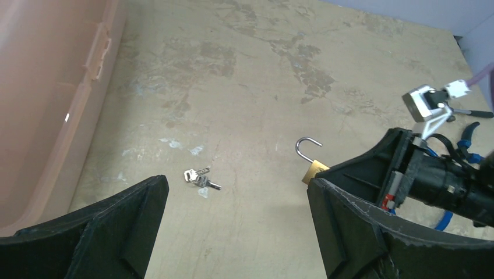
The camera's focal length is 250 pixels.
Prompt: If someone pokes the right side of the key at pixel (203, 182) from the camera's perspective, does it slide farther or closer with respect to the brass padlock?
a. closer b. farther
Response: b

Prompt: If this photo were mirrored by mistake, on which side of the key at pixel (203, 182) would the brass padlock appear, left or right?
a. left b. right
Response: a

